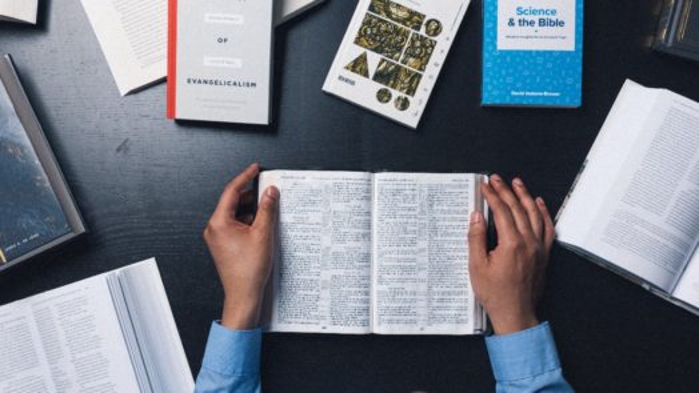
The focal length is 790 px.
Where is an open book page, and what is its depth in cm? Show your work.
Location: (322, 252)
Endpoints: (322, 172), (322, 332)
Size in pixels = 332 − 172 = 160 px
Physical size ≈ 20.9 cm
Distance from the camera = focal length × physical size ÷ size in pixels = 790 × 20.9 ÷ 160 = 103.2 cm
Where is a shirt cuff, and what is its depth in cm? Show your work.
Location: (523, 353)
Endpoints: (491, 360), (555, 347)
Size in pixels = √((555 − 491)² + (360 − 347)²) = 65 px
Physical size ≈ 8.3 cm
Distance from the camera = focal length × physical size ÷ size in pixels = 790 × 8.3 ÷ 65 = 100.9 cm
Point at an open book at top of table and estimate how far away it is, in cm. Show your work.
Location: (374, 253)
Endpoints: (278, 251), (467, 256)
Size in pixels = √((467 − 278)² + (256 − 251)²) = 189 px
Physical size ≈ 24.7 cm
Distance from the camera = focal length × physical size ÷ size in pixels = 790 × 24.7 ÷ 189 = 103.2 cm
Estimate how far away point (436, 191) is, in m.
1.04
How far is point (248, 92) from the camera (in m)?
1.02
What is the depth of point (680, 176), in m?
1.03
